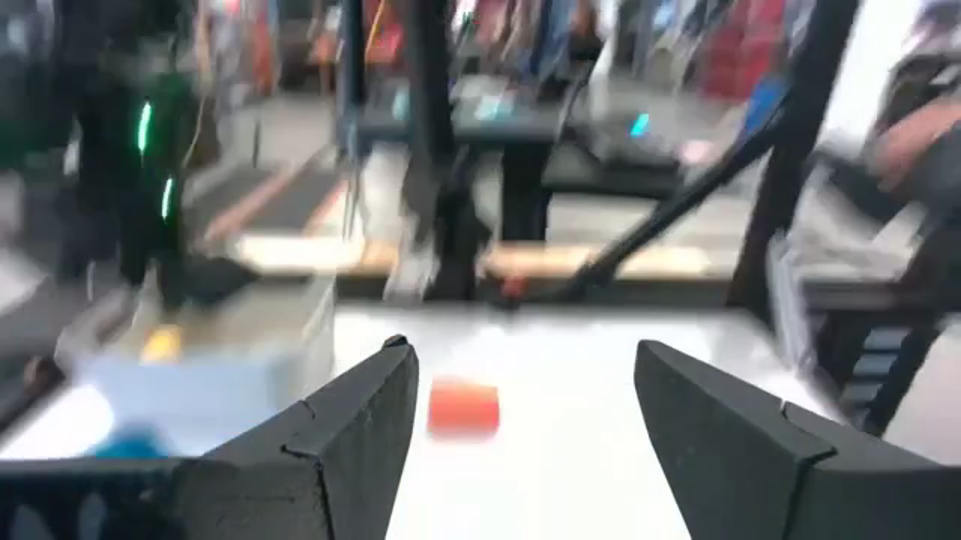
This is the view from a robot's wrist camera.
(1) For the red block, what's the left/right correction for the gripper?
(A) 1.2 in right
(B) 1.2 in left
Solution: B
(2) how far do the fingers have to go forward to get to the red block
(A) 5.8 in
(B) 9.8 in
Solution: B
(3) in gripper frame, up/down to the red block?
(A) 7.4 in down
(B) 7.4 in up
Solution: A
